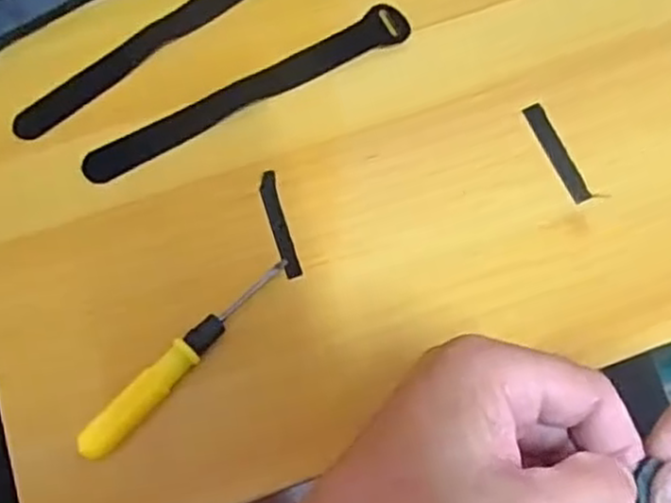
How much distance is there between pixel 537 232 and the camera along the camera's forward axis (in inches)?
15.38

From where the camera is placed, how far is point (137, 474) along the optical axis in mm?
343

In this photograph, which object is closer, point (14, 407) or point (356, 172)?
point (14, 407)

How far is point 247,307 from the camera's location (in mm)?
373

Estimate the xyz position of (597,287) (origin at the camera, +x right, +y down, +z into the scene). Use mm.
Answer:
(135, 19, 384)

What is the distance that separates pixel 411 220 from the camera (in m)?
0.40

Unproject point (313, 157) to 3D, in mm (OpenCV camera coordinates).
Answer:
(-12, -51, 403)

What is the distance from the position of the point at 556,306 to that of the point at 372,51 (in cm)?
17.5

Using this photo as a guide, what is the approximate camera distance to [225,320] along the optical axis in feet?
1.21

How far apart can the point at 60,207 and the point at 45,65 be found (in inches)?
3.53

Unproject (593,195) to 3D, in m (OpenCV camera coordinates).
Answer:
(0.137, -0.030, 0.395)

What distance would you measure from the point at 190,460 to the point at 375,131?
7.77 inches

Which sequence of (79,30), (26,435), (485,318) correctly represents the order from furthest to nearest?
(79,30) → (485,318) → (26,435)

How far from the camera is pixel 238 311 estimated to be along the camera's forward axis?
372 mm

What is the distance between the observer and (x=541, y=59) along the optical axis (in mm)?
420

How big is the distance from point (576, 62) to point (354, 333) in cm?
19.9

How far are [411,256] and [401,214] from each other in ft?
0.08

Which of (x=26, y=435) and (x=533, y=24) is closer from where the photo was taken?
(x=26, y=435)

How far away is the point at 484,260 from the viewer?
0.39 meters

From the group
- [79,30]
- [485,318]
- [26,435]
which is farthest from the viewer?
[79,30]

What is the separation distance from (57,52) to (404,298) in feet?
0.78

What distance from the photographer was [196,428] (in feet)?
1.16

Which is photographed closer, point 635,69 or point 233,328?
point 233,328
